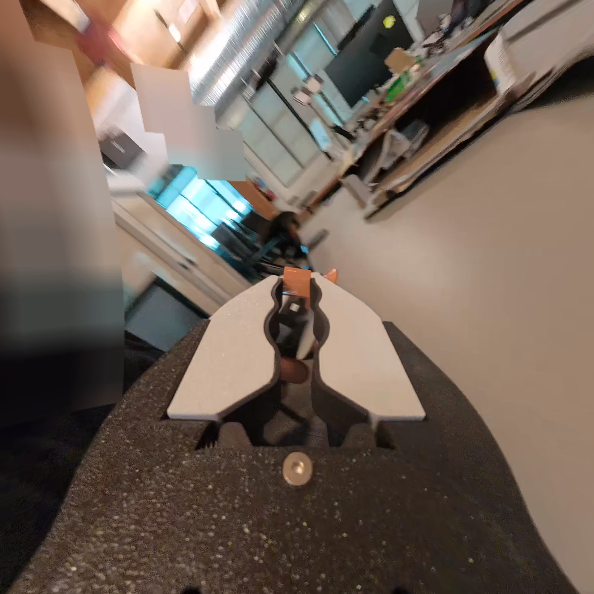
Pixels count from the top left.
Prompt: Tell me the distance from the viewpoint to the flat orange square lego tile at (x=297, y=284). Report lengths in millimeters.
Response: 144

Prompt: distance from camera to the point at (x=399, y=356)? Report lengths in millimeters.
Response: 80

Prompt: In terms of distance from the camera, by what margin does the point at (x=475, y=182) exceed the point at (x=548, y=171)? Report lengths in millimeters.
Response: 63

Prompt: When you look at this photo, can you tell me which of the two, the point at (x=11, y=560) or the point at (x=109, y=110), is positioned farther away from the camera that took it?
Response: point at (x=109, y=110)

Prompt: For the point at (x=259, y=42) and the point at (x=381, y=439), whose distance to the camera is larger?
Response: point at (x=259, y=42)

